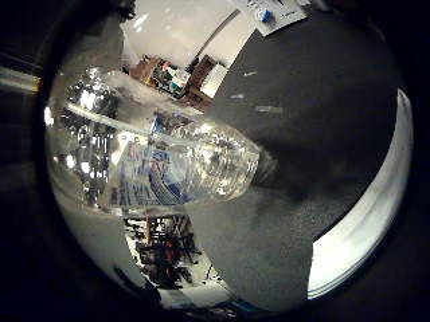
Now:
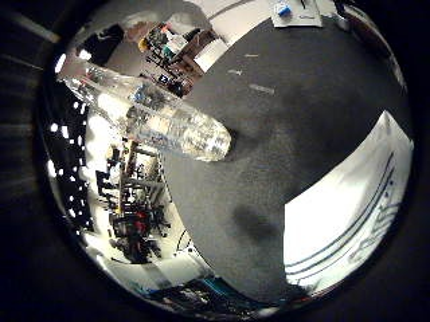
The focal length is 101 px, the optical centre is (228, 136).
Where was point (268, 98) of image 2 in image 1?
[278, 118]
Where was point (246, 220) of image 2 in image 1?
[274, 253]
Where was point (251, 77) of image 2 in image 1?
[256, 97]
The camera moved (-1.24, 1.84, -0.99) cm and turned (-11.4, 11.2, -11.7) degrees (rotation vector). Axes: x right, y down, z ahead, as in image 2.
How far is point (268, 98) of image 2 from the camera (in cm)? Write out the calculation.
Same point in image 1: (278, 118)
Lens distortion: small
Without the rotation = (278, 118) rotated by (11.4, -11.2, 11.7) degrees = (261, 107)
Parallax in y = 107 - 98 = 9 px, too small to triangulate
Depth by eye ~ 14.5 cm
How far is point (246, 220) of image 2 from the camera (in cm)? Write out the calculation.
Same point in image 1: (274, 253)
Lens distortion: too large to triangulate
Depth by eye ~ 10.3 cm
